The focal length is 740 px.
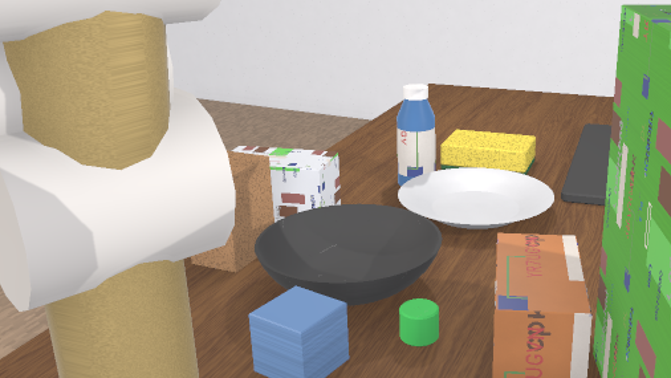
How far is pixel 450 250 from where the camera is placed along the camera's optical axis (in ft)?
2.416

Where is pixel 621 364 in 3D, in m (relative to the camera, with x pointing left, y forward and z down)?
(-0.185, 0.462, 0.114)

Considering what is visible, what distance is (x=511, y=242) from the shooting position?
587 millimetres

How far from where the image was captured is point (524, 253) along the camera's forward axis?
56.6cm

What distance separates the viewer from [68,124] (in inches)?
13.11

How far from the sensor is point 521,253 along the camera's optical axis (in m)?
0.566

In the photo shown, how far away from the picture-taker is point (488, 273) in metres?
0.684

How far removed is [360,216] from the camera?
0.740m

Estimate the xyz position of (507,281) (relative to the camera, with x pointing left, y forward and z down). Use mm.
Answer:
(-125, 526, 68)

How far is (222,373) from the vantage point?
566mm

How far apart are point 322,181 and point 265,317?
252 millimetres

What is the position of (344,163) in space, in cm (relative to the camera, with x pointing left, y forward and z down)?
(-1.3, 100.3, -3.4)

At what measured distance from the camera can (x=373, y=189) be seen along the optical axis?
908 millimetres
